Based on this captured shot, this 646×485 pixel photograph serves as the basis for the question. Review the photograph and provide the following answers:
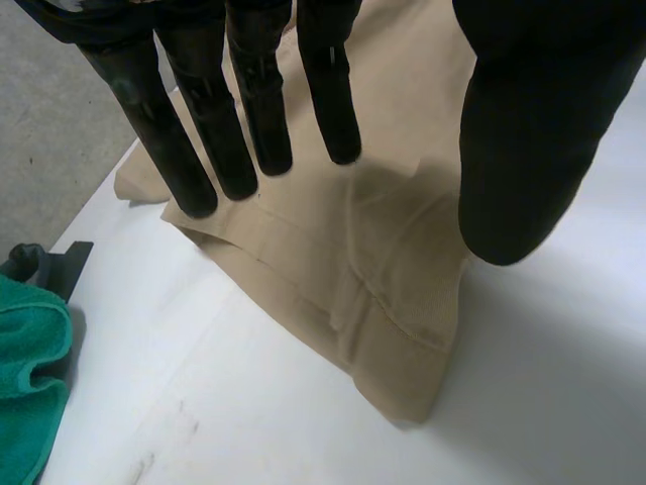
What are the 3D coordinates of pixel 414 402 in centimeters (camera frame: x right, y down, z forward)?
(3.9, 6.7, 16.9)

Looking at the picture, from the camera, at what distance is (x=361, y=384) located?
184 mm

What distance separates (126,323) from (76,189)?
441 mm

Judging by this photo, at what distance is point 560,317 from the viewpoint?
0.160 metres

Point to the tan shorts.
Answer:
(343, 262)

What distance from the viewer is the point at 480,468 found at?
0.147m

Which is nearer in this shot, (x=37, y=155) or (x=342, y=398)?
(x=342, y=398)

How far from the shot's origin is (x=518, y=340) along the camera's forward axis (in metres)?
0.162

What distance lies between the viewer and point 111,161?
691mm

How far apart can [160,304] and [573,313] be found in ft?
0.959

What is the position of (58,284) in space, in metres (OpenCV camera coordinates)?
(-0.315, 0.046, 0.466)

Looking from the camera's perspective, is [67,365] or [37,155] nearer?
[67,365]

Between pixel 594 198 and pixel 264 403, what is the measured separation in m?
0.190

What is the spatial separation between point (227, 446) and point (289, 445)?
4.2 cm

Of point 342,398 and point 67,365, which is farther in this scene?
point 67,365

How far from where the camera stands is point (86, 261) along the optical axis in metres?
0.497

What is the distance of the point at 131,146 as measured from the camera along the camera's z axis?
0.700 meters

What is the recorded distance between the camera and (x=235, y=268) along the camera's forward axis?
11.23 inches
